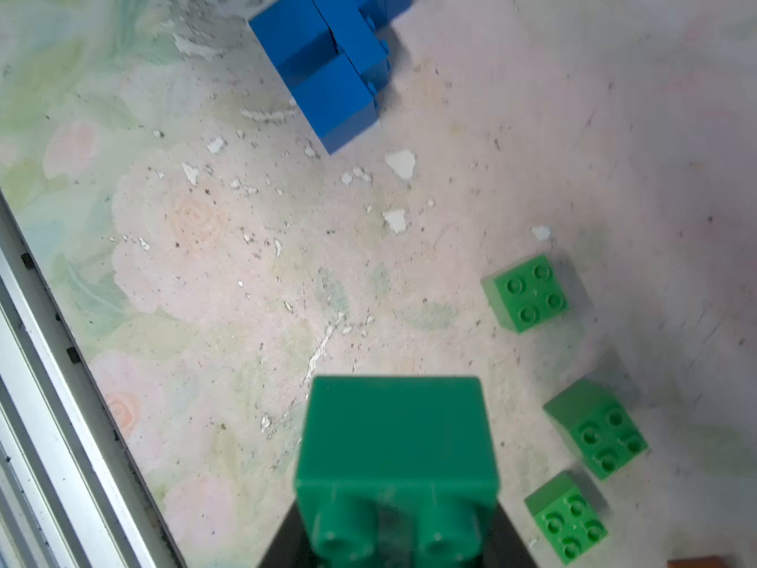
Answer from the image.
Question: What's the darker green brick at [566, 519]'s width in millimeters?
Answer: 30

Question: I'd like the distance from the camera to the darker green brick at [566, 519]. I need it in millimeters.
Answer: 224

